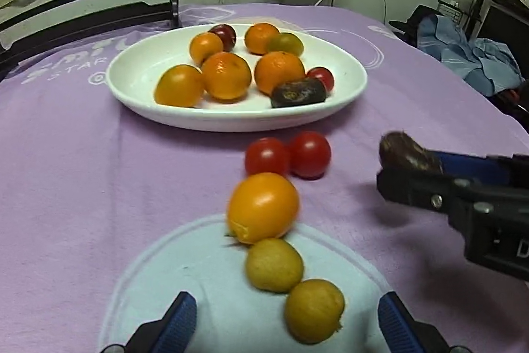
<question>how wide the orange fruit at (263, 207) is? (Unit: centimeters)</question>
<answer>3.7 cm</answer>
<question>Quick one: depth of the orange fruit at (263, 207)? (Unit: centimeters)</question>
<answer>13.7 cm</answer>
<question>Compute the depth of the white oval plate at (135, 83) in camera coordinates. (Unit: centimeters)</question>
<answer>23.3 cm</answer>
